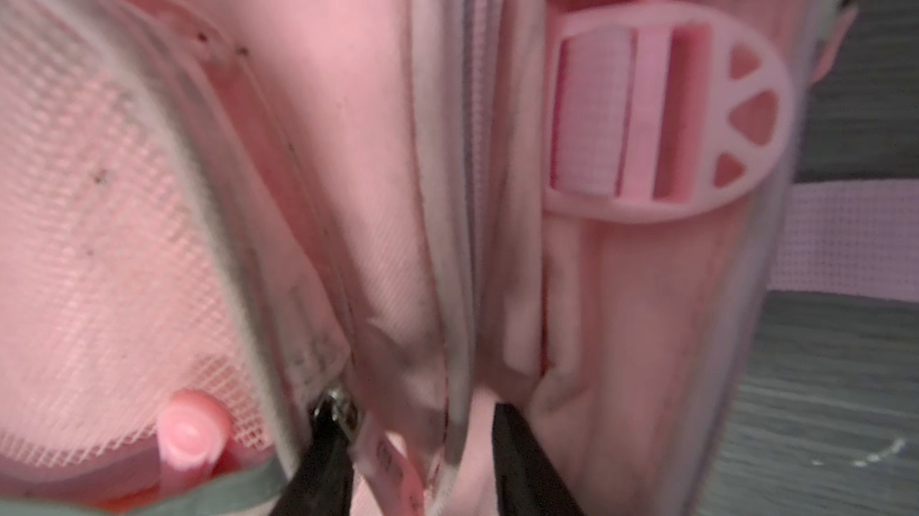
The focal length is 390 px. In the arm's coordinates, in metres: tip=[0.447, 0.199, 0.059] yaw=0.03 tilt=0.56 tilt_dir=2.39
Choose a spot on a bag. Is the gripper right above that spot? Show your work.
Bag: pixel (348, 134)
Going straight down, the gripper lands at: (423, 423)
Error right in the image ≈ -0.003 m
Error up in the image ≈ 0.063 m
Image right, in the arm's axes = (cos(yaw), sin(yaw)) = (cos(0.03), sin(0.03)) = (1.000, 0.030)
Image up, in the arm's axes = (-sin(yaw), cos(yaw)) = (-0.030, 1.000)
Move = error right × image right + error up × image up = -0.003 × (1.000, 0.030) + 0.063 × (-0.030, 1.000) = (-0.005, 0.063) m
Goal = tip + move = (0.447, 0.199) + (-0.005, 0.063) = (0.442, 0.262) m
Distance to move = √((-0.005)² + 0.063²) = 0.063 m
Lined up (within 0.02 m)? 0.063 ≥ 0.02, so no
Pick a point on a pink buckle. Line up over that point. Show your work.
Pink buckle: pixel (653, 149)
Going straight down, the gripper lands at: (423, 423)
Error right in the image ≈ 0.046 m
Error up in the image ≈ 0.061 m
Image right, in the arm's axes = (cos(yaw), sin(yaw)) = (cos(0.03), sin(0.03)) = (1.000, 0.030)
Image up, in the arm's axes = (-sin(yaw), cos(yaw)) = (-0.030, 1.000)
Move = error right × image right + error up × image up = 0.046 × (1.000, 0.030) + 0.061 × (-0.030, 1.000) = (0.044, 0.062) m
Goal = tip + move = (0.447, 0.199) + (0.044, 0.062) = (0.491, 0.261) m
Distance to move = √(0.044² + 0.062²) = 0.076 m
Lined up to begin with (within 0.02 m)? 0.076 ≥ 0.02, so no
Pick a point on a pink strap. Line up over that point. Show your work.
Pink strap: pixel (889, 246)
Going straight down, the gripper lands at: (423, 423)
Error right in the image ≈ 0.099 m
Error up in the image ≈ 0.041 m
Image right, in the arm's axes = (cos(yaw), sin(yaw)) = (cos(0.03), sin(0.03)) = (1.000, 0.030)
Image up, in the arm's axes = (-sin(yaw), cos(yaw)) = (-0.030, 1.000)
Move = error right × image right + error up × image up = 0.099 × (1.000, 0.030) + 0.041 × (-0.030, 1.000) = (0.098, 0.044) m
Goal = tip + move = (0.447, 0.199) + (0.098, 0.044) = (0.545, 0.243) m
Distance to move = √(0.098² + 0.044²) = 0.107 m
Lined up to begin with (within 0.02 m)? 0.107 ≥ 0.02, so no
